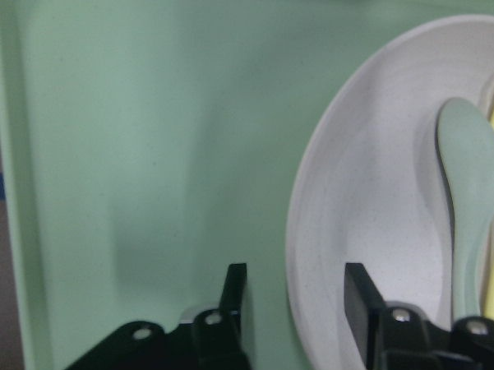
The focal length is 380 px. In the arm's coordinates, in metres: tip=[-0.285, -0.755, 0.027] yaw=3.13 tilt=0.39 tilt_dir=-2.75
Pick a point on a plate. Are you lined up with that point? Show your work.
Plate: pixel (370, 196)
Where the gripper would land: (295, 287)
Error right in the picture ≈ 0.037 m
Error up in the picture ≈ 0.037 m
Picture right, in the arm's axes = (cos(yaw), sin(yaw)) = (cos(3.13), sin(3.13)) = (-1.000, 0.012)
Picture up, in the arm's axes = (-sin(yaw), cos(yaw)) = (-0.012, -1.000)
Move = error right · picture right + error up · picture up = 0.037 · (-1.000, 0.012) + 0.037 · (-0.012, -1.000) = (-0.037, -0.037) m
New position = tip + move = (-0.285, -0.755) + (-0.037, -0.037) = (-0.322, -0.792) m
Length of the move = √((-0.037)² + (-0.037)²) = 0.052 m
Lined up (within 0.02 m)? 0.052 ≥ 0.02, so no
